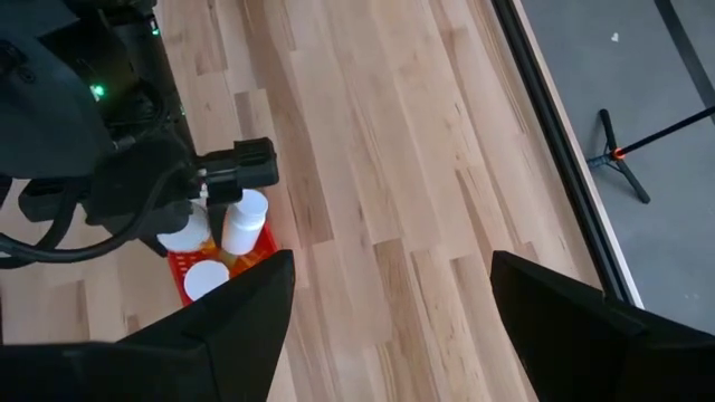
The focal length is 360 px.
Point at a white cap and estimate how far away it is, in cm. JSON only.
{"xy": [207, 275], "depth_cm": 37.9}
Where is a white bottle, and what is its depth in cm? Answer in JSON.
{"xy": [244, 221], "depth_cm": 37.2}
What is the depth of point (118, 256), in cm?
44.8
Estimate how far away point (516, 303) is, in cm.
9.2
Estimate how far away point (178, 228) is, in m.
0.248
